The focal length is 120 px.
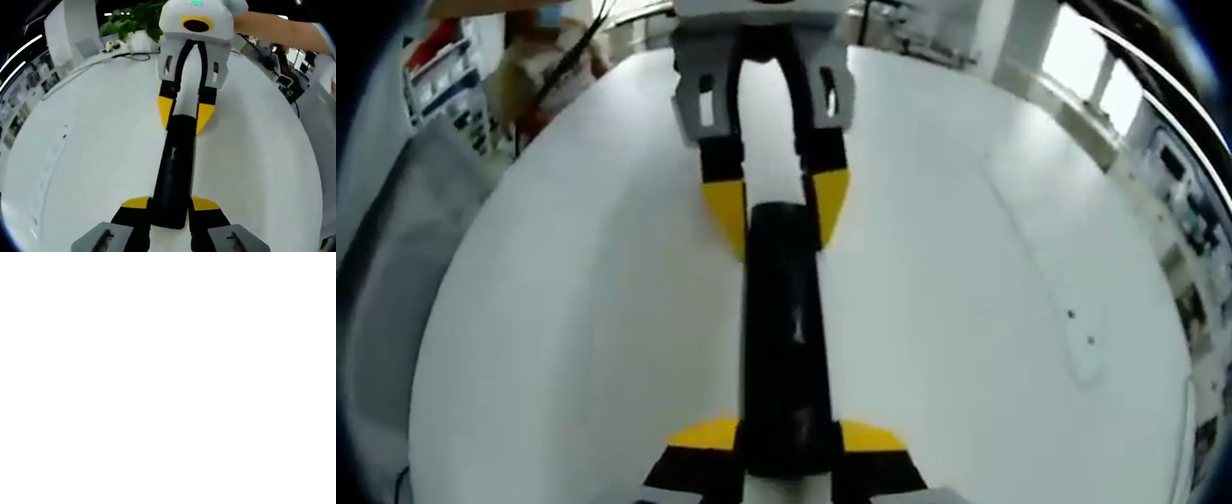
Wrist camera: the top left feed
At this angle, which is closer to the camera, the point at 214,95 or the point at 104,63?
the point at 214,95

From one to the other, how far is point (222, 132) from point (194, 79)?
0.175m

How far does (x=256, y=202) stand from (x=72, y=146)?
0.994 ft

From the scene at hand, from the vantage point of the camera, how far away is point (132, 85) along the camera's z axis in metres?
0.279

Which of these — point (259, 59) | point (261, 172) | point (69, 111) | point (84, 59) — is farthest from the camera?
point (259, 59)

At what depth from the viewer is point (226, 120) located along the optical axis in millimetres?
191

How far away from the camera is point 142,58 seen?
1.481 ft

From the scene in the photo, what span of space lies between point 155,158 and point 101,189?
3.38 inches

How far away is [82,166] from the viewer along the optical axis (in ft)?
0.468

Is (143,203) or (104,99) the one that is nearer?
(143,203)

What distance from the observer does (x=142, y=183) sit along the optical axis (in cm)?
12.9

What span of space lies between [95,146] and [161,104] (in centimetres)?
12.2

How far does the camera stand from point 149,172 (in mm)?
138

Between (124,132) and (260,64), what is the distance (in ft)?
12.383

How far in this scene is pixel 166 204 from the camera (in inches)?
3.74

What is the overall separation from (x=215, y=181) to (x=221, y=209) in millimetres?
36

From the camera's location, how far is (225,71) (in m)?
0.129

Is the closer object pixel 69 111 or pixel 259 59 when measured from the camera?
pixel 69 111

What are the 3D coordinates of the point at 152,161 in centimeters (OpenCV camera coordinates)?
(-2.0, 4.5, 14.8)

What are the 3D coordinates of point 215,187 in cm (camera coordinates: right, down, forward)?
(5.6, 7.1, 12.0)

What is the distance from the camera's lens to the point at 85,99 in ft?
0.879

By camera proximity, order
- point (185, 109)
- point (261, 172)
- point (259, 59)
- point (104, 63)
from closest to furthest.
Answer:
point (261, 172)
point (185, 109)
point (104, 63)
point (259, 59)

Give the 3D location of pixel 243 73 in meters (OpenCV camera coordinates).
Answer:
(0.271, -0.202, 0.351)
